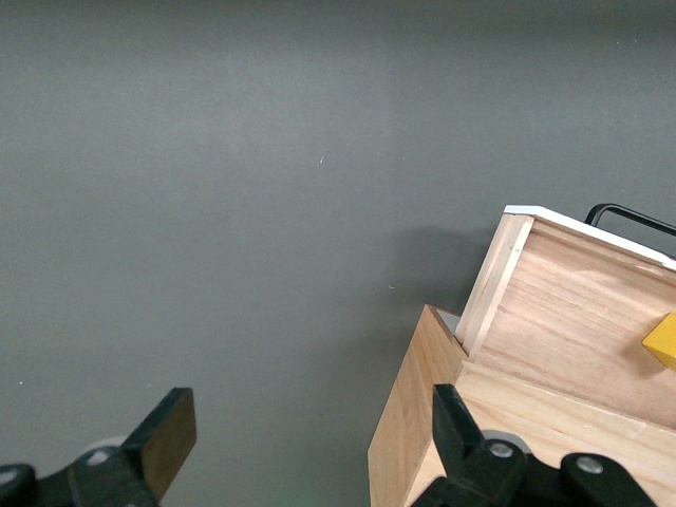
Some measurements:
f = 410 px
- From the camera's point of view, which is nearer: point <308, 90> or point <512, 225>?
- Point <512, 225>.
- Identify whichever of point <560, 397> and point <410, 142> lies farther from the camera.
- Point <410, 142>.
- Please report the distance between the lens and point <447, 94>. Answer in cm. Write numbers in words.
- Fifty-five centimetres.
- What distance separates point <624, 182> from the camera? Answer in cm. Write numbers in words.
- Fifty-six centimetres.
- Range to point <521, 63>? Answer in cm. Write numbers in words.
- Fifty-four centimetres.
